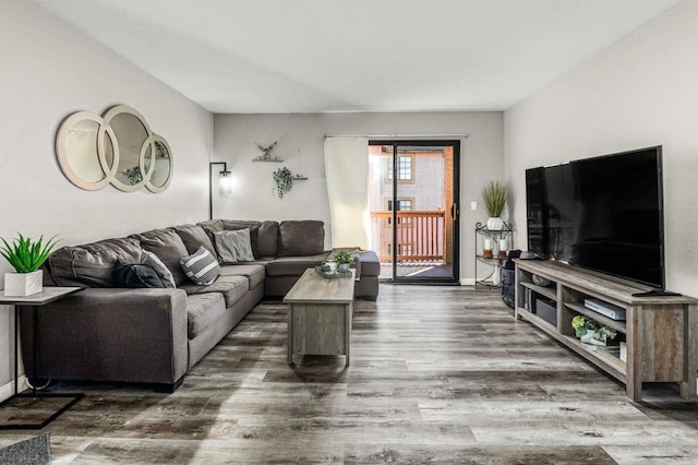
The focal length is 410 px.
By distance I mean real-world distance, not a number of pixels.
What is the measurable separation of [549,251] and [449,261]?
2729mm

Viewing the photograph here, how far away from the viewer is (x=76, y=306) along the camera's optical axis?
2.49 metres

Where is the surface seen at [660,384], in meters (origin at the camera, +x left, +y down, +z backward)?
(-2.00, 0.98, -2.62)

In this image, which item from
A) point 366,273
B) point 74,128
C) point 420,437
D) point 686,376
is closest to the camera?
point 420,437

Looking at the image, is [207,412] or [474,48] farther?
[474,48]

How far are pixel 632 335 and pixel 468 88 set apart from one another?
317 cm

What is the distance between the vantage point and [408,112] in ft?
19.0

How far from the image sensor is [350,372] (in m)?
2.84

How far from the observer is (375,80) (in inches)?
169

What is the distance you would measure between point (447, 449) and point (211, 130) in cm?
519

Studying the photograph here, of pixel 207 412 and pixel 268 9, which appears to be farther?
pixel 268 9

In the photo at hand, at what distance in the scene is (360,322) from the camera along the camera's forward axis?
4035mm

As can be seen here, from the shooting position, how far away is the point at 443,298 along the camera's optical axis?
505cm

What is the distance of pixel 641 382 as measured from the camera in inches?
95.4

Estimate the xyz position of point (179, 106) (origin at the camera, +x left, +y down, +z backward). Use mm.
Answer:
(1991, -1479, -4793)

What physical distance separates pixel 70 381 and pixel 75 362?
222 mm

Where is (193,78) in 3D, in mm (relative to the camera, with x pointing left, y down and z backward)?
(1603, -1592, -4211)

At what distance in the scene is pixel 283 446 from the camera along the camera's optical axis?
1.97 metres

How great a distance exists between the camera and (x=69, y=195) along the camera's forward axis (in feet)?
9.78

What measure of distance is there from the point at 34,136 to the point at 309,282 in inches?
86.5

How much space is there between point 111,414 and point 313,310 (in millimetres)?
1343

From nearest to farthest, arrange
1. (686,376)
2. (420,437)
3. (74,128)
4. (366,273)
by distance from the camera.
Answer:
(420,437) < (686,376) < (74,128) < (366,273)

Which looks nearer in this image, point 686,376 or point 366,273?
point 686,376
